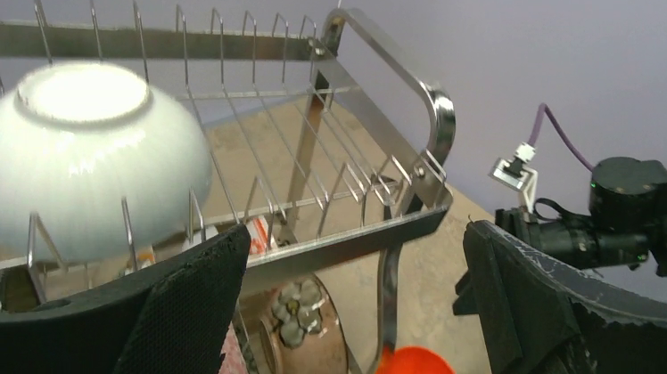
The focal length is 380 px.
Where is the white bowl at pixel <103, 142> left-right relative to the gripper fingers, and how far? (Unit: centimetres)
Left 12.6 centimetres

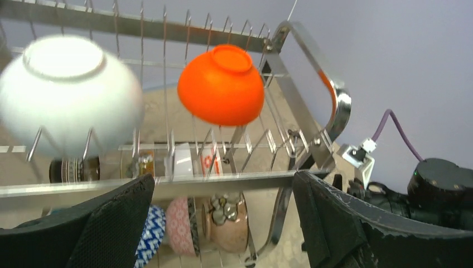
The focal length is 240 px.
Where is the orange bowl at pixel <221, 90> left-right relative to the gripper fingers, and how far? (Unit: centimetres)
Left 1.3 centimetres

